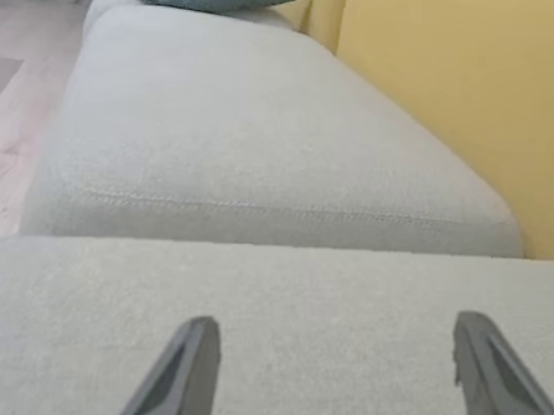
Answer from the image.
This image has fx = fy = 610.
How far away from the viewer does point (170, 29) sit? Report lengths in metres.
1.234 m
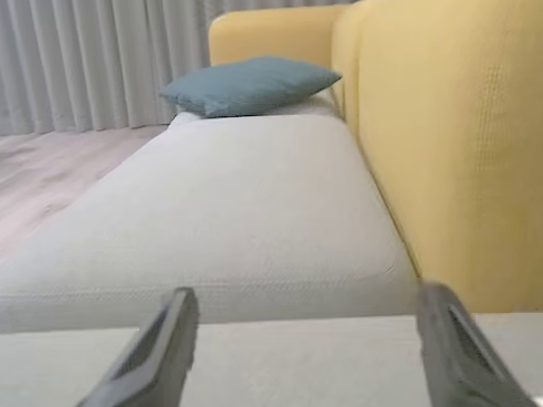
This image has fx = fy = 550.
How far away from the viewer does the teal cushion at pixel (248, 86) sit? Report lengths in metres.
1.735 m
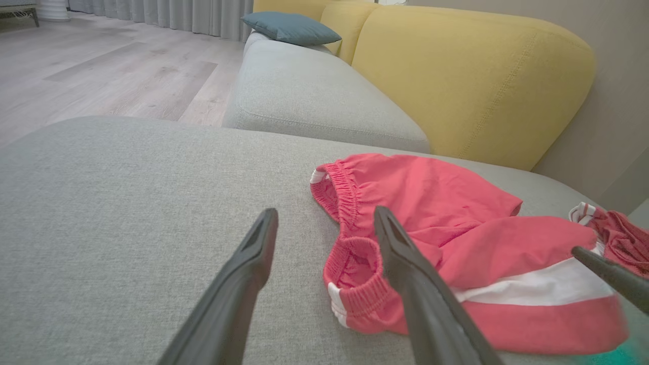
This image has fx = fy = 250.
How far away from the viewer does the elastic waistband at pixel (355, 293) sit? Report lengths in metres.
0.146 m
